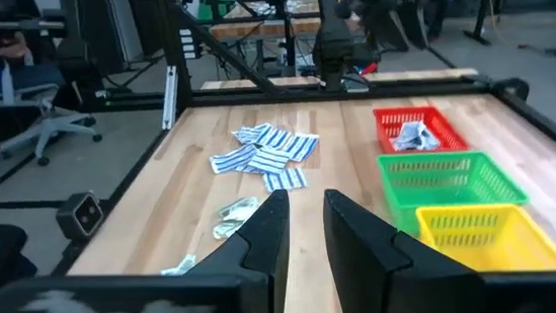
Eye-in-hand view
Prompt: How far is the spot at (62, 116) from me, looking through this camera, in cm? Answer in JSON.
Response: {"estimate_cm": 263.7}

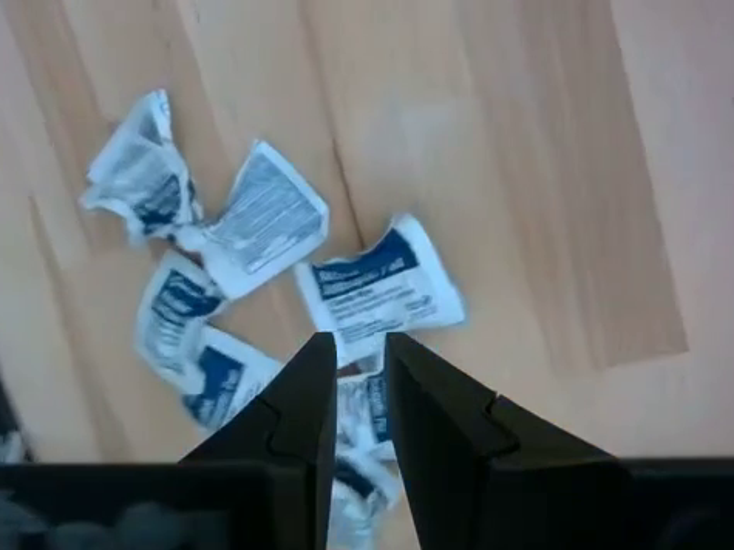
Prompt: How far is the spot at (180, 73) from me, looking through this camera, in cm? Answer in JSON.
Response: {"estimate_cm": 17.9}

